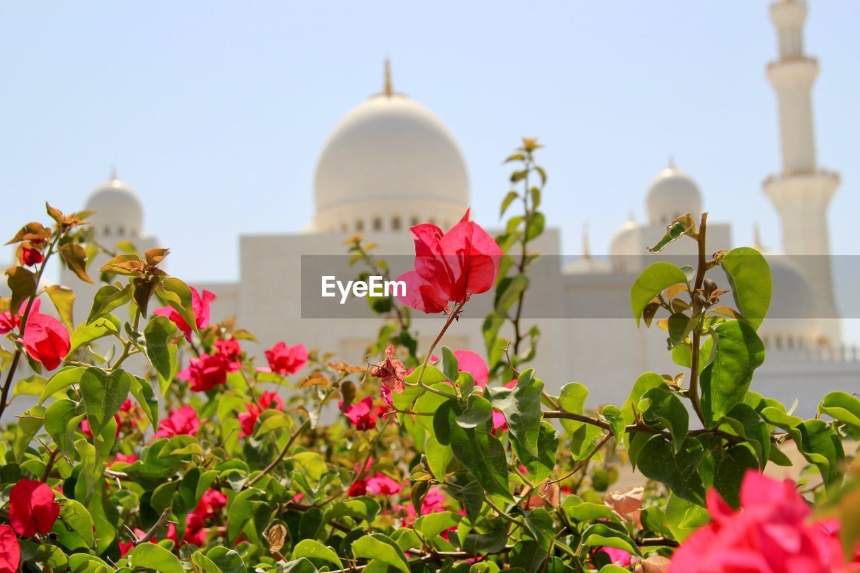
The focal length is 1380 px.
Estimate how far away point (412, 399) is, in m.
0.700
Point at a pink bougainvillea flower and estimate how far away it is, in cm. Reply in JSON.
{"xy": [450, 266], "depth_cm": 67.3}
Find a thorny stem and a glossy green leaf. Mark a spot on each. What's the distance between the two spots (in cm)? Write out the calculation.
Thorny stem: pixel (695, 312), depth ~ 67.2 cm
Glossy green leaf: pixel (730, 368), depth ~ 67.9 cm
Difference in the image plane ~ 3.3 cm
Depth difference = 67.9 - 67.2 = 0.7 cm
Straight-line distance = sqrt(difference in the image plane**2 + depth difference**2) = sqrt(3.3**2 + 0.7**2) = 3.4 cm
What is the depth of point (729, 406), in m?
0.677
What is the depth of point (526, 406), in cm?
65.3
